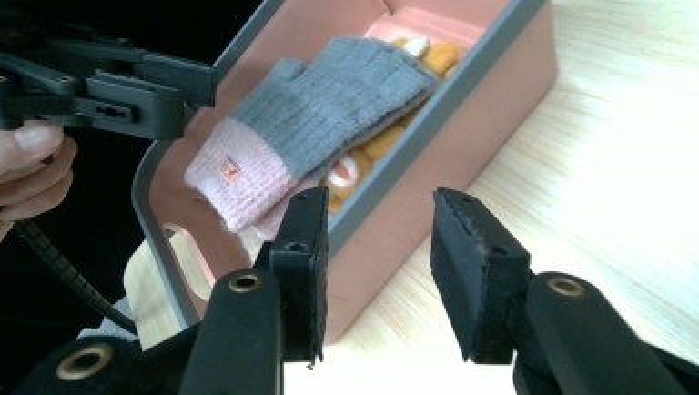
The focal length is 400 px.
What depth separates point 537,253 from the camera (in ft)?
0.694

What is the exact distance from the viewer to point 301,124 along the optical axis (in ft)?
0.800

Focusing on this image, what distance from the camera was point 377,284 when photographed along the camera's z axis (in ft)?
0.789

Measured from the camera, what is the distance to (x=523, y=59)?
0.201 m

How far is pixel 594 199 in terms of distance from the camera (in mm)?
207

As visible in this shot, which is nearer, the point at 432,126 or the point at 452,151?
the point at 432,126

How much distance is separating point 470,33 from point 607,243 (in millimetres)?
175

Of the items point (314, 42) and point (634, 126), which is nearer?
point (634, 126)

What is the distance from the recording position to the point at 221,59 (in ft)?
0.966

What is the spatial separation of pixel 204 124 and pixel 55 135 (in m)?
0.135

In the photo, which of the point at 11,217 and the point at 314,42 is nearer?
the point at 11,217

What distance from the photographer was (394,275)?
0.822ft

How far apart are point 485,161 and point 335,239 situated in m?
0.114

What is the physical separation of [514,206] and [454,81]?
0.305 feet

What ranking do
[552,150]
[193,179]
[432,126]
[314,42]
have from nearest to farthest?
[432,126] → [552,150] → [193,179] → [314,42]

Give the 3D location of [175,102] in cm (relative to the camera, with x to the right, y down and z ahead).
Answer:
(-7.9, -4.3, 17.6)

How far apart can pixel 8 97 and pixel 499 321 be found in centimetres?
19.4

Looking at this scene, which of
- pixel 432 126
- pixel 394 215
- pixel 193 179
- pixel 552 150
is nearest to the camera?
pixel 432 126

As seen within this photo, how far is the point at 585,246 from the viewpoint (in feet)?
0.661

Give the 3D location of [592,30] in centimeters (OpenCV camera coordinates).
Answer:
(15.1, -10.4, 24.4)

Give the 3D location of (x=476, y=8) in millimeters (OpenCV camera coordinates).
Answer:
(88, -132, 274)

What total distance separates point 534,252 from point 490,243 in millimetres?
162

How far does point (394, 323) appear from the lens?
23.9 centimetres
